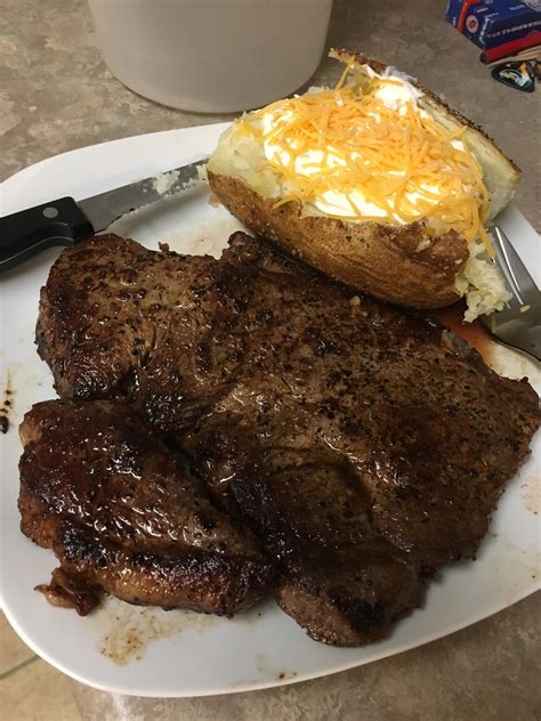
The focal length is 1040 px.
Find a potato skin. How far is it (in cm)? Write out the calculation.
Location: (354, 248)
Endpoints: (210, 186), (452, 282)
Size in pixels = √((452 − 210)² + (282 − 186)²) = 260 px
Physical size ≈ 11.2 cm
Distance = focal length × physical size ÷ size in pixels = 1040 × 11.2 ÷ 260 = 44.8 cm
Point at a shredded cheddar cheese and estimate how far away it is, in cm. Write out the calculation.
Location: (372, 158)
Endpoints: (249, 114), (489, 201)
Size in pixels = √((489 − 249)² + (201 − 114)²) = 255 px
Physical size ≈ 11.0 cm
Distance = focal length × physical size ÷ size in pixels = 1040 × 11.0 ÷ 255 = 44.9 cm
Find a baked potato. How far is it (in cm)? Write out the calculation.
Location: (372, 187)
Endpoints: (231, 128), (489, 242)
Size in pixels = √((489 − 231)² + (242 − 128)²) = 282 px
Physical size ≈ 12.2 cm
Distance = focal length × physical size ÷ size in pixels = 1040 × 12.2 ÷ 282 = 45.0 cm
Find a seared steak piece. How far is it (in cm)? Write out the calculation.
Location: (127, 515)
Endpoints: (22, 430), (243, 608)
Size in pixels = √((243 − 22)² + (608 − 430)²) = 284 px
Physical size ≈ 10.3 cm
Distance = focal length × physical size ÷ size in pixels = 1040 × 10.3 ÷ 284 = 37.7 cm
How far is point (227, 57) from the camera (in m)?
0.530
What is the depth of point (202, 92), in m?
0.564
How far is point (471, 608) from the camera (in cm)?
38.9
